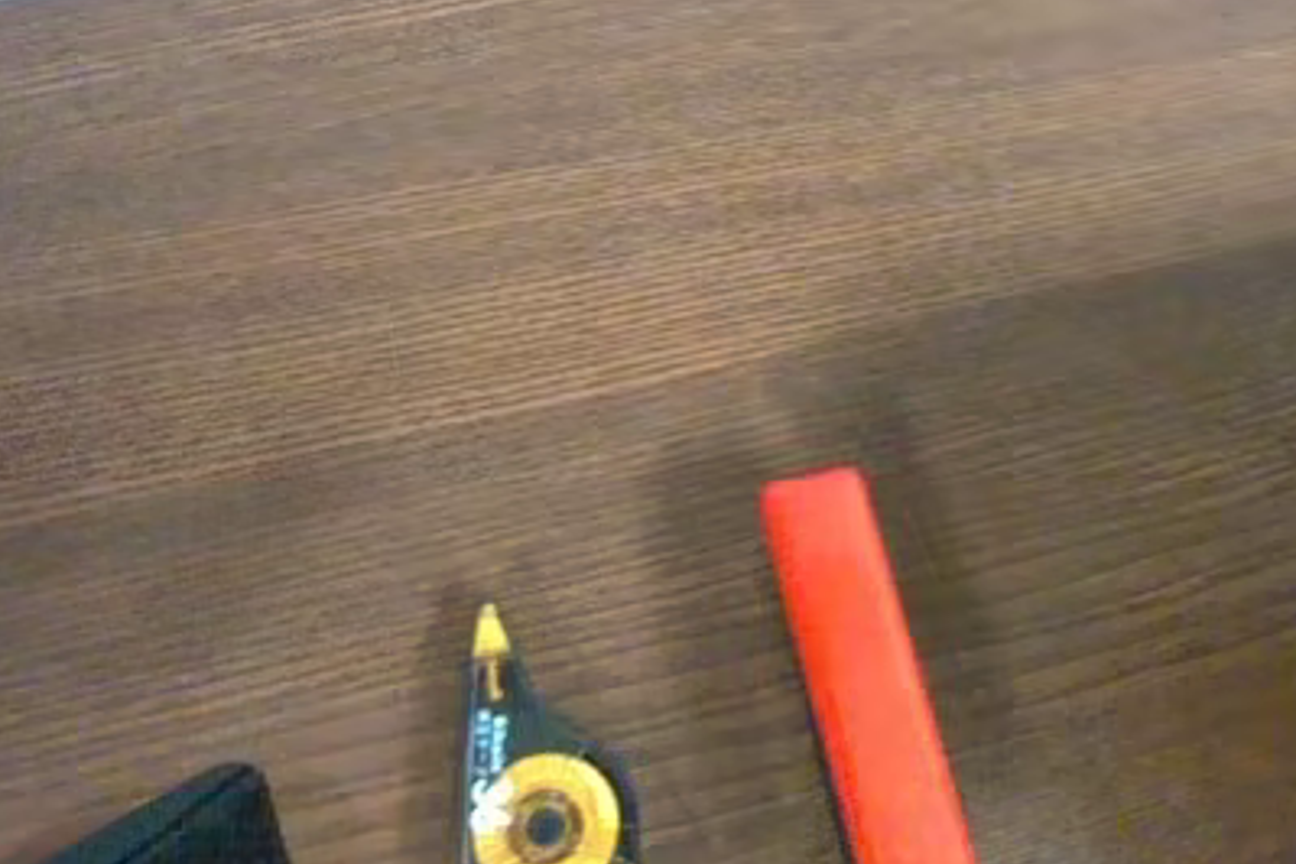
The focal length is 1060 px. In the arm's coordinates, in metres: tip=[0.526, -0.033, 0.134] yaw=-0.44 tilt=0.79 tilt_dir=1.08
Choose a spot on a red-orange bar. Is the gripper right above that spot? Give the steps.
Red-orange bar: pixel (894, 787)
Where the gripper would land: (759, 813)
Offset right in the image ≈ 0.024 m
Offset up in the image ≈ 0.005 m
Image right, in the arm's axes = (cos(yaw), sin(yaw)) = (cos(-0.44), sin(-0.44)) = (0.905, -0.426)
Image up, in the arm's axes = (-sin(yaw), cos(yaw)) = (0.426, 0.905)
Move = offset right × image right + offset up × image up = 0.024 × (0.905, -0.426) + 0.005 × (0.426, 0.905) = (0.024, -0.006) m
New position = tip + move = (0.526, -0.033) + (0.024, -0.006) = (0.550, -0.039) m
Length of the move = √(0.024² + (-0.006)²) = 0.025 m
Lined up (within 0.02 m)? 0.025 ≥ 0.02, so no
